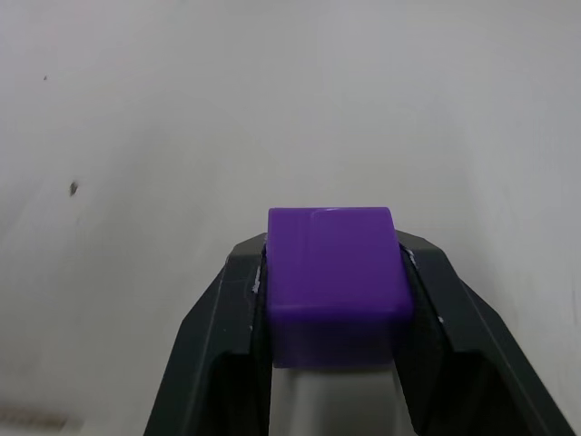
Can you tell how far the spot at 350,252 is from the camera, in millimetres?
Roughly 75 mm.
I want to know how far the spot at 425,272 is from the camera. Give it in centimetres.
Roughly 6.8 cm.
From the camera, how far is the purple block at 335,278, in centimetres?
Roughly 7.1 cm.
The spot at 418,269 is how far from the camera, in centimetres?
Roughly 6.9 cm.
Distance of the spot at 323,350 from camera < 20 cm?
Yep.
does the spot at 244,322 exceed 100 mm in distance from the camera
Nope.
